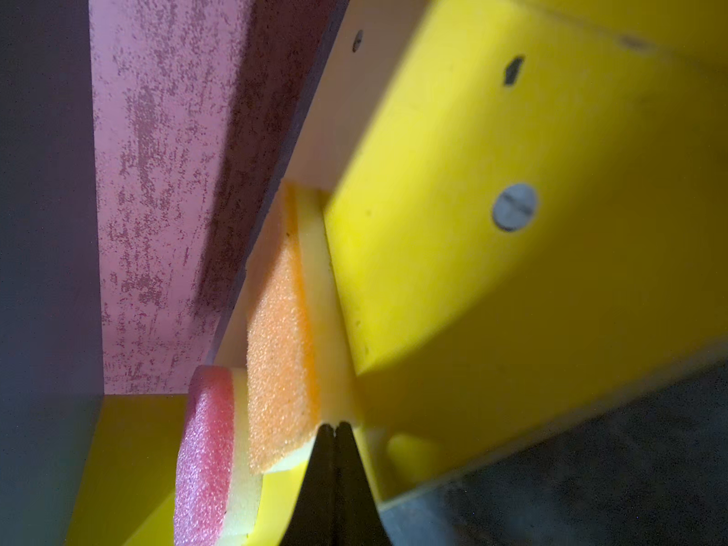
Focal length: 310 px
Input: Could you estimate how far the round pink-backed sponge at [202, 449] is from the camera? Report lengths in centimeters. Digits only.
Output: 16.2
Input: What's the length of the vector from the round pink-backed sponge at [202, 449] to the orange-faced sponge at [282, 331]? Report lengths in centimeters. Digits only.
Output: 9.7
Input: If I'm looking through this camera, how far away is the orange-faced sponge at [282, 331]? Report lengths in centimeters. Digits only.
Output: 12.2
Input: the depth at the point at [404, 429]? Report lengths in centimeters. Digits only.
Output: 9.2
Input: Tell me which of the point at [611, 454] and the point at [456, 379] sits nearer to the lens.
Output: point at [611, 454]
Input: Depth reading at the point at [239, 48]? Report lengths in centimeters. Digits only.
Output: 25.1
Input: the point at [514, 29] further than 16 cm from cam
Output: No
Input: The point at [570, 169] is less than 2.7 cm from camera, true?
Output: No
